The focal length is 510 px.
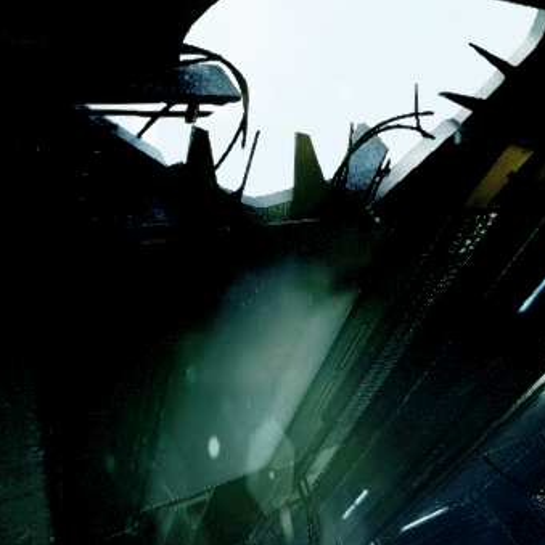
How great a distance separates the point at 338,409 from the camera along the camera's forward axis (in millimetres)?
5228

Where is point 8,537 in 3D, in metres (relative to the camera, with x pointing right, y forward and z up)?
(-0.68, 1.39, -0.68)

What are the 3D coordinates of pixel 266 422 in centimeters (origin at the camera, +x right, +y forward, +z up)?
(-5, 478, -134)

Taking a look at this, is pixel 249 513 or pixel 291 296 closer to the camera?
pixel 291 296

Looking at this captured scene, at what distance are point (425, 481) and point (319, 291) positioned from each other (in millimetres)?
8300

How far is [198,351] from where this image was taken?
11.3 feet

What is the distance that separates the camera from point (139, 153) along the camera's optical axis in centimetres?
240

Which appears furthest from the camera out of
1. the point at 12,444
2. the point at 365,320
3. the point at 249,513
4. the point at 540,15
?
the point at 249,513

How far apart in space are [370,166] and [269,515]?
5664 mm

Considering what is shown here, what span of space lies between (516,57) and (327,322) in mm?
2155

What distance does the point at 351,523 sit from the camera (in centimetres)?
1222

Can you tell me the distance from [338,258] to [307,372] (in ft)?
4.63

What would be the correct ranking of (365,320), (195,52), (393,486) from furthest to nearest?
(393,486) → (365,320) → (195,52)

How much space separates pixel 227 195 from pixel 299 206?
0.55 m

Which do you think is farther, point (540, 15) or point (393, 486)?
point (393, 486)

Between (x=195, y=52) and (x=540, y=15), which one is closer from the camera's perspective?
(x=195, y=52)

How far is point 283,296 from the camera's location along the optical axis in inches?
133

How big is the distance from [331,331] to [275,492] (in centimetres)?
319

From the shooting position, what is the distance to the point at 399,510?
442 inches

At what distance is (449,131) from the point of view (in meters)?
3.06

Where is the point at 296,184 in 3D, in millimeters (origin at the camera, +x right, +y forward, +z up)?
(148, 3025, 539)

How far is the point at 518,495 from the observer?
12.9 m

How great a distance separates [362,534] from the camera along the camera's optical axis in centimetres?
1231
